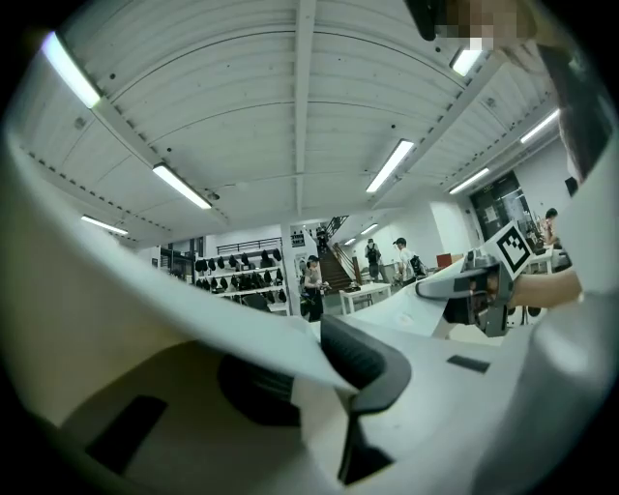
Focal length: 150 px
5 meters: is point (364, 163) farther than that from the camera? nope
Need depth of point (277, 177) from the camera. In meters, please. 2.23 meters
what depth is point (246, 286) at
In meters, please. 2.78 meters
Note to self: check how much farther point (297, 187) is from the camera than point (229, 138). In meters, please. 1.04 meters
